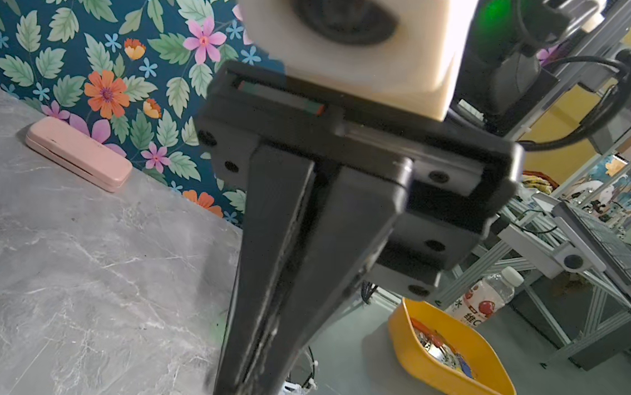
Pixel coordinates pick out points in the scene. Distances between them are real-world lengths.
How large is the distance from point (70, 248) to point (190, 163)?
12.87 inches

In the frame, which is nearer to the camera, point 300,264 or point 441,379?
point 300,264

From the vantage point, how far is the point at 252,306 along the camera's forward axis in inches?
4.12

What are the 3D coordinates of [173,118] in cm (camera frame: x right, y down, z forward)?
(-28.1, -14.4, 69.9)

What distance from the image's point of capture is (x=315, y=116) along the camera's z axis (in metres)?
0.126

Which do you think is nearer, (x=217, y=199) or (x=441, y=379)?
(x=441, y=379)

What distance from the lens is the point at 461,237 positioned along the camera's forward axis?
0.453ft

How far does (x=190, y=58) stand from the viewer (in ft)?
2.146

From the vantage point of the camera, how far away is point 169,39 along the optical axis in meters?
0.638

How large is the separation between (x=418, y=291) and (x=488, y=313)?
833 mm

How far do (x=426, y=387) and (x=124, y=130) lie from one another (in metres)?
0.744

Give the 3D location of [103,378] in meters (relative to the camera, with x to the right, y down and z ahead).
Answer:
(-0.233, 0.187, 0.367)

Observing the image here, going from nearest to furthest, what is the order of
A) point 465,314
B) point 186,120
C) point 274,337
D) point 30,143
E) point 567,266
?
point 274,337 → point 30,143 → point 186,120 → point 567,266 → point 465,314

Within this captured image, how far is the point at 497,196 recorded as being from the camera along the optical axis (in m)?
0.129

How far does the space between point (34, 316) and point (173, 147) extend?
16.74 inches

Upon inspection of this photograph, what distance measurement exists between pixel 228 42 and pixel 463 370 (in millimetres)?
762

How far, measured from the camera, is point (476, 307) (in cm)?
91.0

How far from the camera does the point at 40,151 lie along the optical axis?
532 millimetres

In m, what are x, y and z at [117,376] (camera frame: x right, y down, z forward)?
(-0.223, 0.188, 0.377)

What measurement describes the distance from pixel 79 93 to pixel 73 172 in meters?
0.198

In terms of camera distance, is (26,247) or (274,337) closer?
(274,337)

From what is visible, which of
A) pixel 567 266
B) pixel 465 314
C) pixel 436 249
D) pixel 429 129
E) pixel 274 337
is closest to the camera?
pixel 274 337

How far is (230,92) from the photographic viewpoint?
0.129 meters
